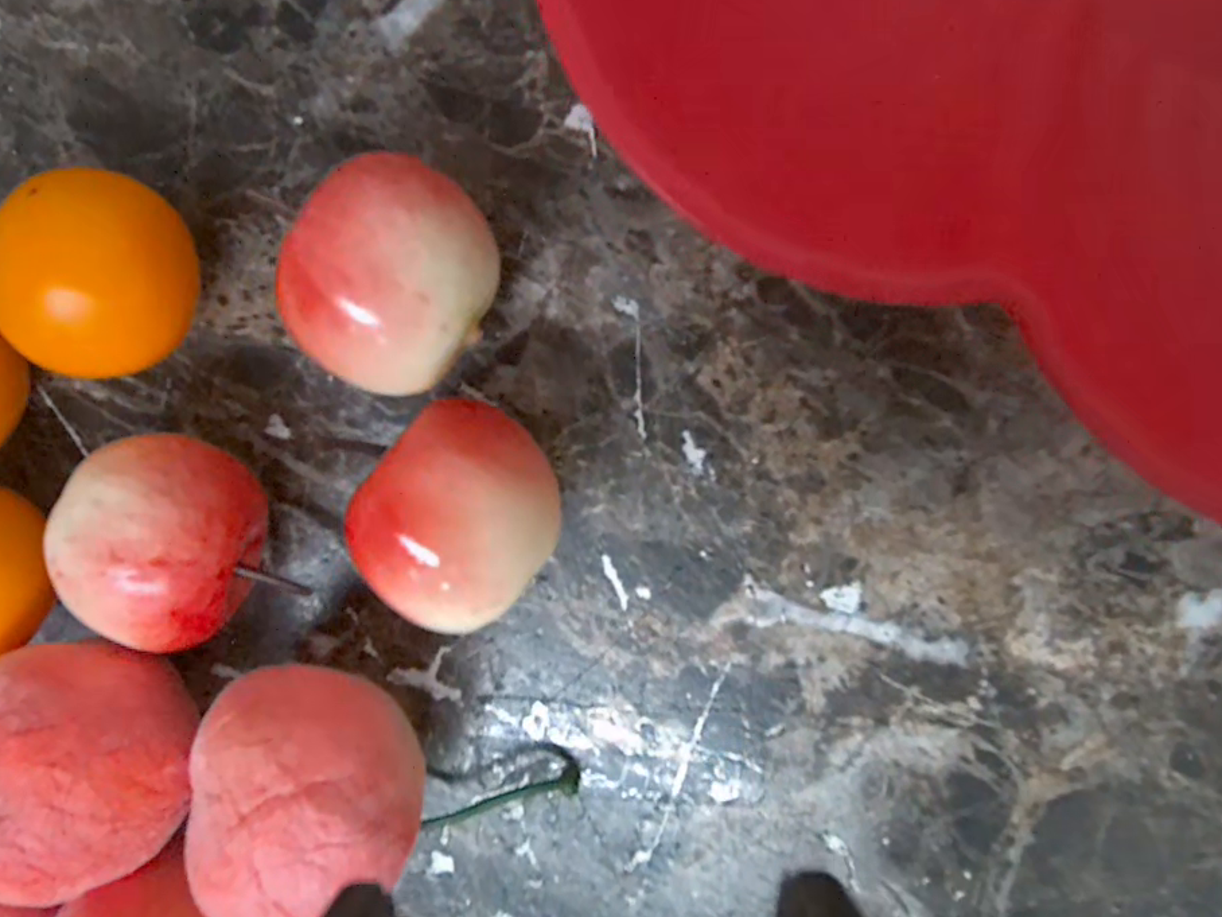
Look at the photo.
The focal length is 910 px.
[request] With a barrier placed midway between the pink peach-like fruit @ (389, 259) and the pink-red peach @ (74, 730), which side of it in the image, right or left, would the arm reach to grab the pink-red peach?
[reply] Left
[request] If y coordinates were measured upward from the bottom edge of the photo, which of the pink-red peach or the pink peach-like fruit @ (389, 259) would have the smaller y?
[reply] The pink-red peach
[request] Were the wrist camera rolled upside down about its lens axis, would the pink peach-like fruit @ (389, 259) show up to the left or right of the pink-red peach?
[reply] Left
[request] If you crop this photo from the top edge downward, is the pink peach-like fruit @ (389, 259) the last of the two to be cut away, compared with the pink-red peach?
[reply] No
